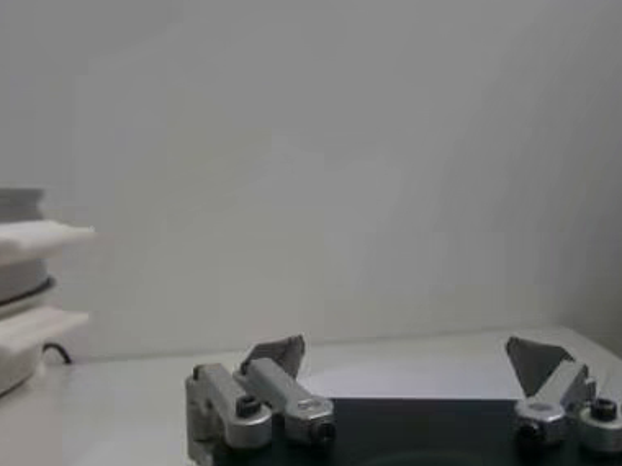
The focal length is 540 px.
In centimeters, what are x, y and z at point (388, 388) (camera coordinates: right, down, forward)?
(8.3, 16.3, 56.1)

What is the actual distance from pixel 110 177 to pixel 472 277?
0.501 m

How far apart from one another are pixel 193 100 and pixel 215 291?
9.92 inches

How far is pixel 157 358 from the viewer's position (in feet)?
2.431

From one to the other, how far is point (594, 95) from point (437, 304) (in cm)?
37.0

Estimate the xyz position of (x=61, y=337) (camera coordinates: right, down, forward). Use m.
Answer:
(-0.320, 0.136, 0.746)

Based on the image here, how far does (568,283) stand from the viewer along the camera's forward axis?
0.736 meters

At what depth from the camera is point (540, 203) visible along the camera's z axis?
2.372 feet

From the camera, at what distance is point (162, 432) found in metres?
0.512

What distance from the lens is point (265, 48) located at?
2.304 ft

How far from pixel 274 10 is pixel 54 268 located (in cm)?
43.8

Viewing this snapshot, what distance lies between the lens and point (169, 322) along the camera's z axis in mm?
746

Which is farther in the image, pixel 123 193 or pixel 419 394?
pixel 123 193

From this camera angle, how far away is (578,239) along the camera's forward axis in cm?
72.9

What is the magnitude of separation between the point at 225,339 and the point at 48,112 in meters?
0.368

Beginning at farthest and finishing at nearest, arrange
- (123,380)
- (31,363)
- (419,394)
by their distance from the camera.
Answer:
(123,380) → (419,394) → (31,363)

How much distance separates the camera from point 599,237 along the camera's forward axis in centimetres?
72.8

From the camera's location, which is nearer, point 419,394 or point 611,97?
point 419,394

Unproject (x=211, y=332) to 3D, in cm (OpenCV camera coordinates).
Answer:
(-12.9, 13.4, 74.7)

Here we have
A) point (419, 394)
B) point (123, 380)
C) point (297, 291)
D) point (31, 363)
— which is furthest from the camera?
point (297, 291)

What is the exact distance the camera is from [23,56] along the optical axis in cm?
71.5

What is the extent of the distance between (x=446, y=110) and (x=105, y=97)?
442 millimetres
